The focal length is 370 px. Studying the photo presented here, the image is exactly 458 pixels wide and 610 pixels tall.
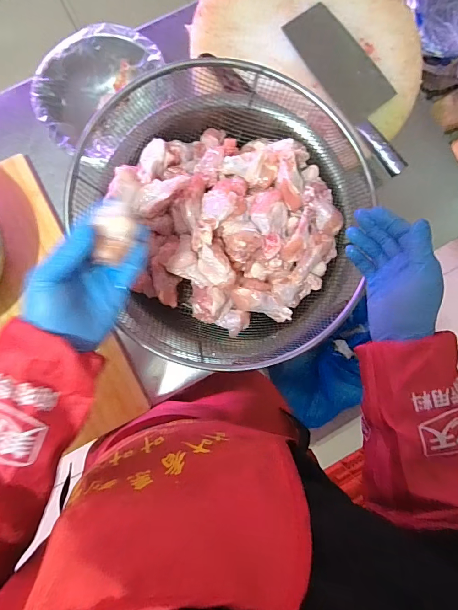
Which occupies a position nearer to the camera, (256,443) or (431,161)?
(256,443)

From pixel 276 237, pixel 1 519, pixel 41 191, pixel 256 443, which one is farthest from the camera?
pixel 41 191

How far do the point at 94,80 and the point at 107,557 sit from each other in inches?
26.00

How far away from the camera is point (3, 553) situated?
0.962 feet

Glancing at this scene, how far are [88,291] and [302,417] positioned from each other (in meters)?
0.980

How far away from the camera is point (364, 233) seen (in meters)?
0.440

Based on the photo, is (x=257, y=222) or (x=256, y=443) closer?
(x=256, y=443)

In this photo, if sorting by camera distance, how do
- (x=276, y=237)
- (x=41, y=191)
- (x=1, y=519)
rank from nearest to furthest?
(x=1, y=519) → (x=276, y=237) → (x=41, y=191)

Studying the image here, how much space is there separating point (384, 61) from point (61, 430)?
76.8 cm

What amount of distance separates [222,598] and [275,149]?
51.7 cm

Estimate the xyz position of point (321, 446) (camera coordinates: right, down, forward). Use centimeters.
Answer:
(28.5, 43.9, 112.9)

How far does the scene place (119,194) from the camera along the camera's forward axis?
49.0 centimetres

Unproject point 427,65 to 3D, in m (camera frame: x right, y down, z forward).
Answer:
(0.677, -0.818, 1.245)

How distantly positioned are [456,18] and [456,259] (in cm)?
88.2

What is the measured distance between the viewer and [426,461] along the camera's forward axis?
1.143 feet

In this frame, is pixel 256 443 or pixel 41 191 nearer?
pixel 256 443

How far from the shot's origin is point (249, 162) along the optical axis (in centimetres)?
52.7

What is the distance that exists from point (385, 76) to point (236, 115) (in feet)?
1.025

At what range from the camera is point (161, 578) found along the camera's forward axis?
0.663 feet

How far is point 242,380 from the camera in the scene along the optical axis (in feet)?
2.324

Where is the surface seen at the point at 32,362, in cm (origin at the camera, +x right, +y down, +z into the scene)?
(-16.6, 4.9, 30.8)

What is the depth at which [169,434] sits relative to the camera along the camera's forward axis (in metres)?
0.404

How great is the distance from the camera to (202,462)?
1.126ft
